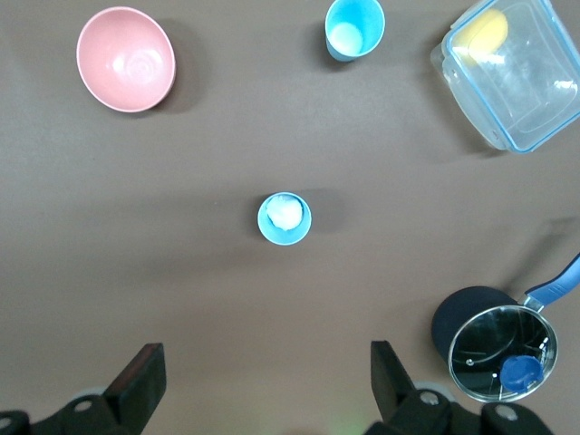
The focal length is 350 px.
Question: For this image, determine the depth of the pink bowl @ 124,58. [inches]
Answer: 20.5 inches

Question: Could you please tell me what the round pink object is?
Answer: It is a pink bowl.

Question: Find how much deeper the spot at 248,123 is than the spot at 146,413 in this image. [inches]
Answer: 16.4 inches

Question: What's the camera depth reading for the spot at 324,52, in inches?
Answer: 20.6 inches

Question: Tell me which of the spot at 316,372 and the spot at 106,119 is more distant from the lens.
Answer: the spot at 316,372

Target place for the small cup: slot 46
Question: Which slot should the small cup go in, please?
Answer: Slot 46

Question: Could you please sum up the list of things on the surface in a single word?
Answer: Kitchenware

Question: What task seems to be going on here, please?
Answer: Possibly moving or arranging items

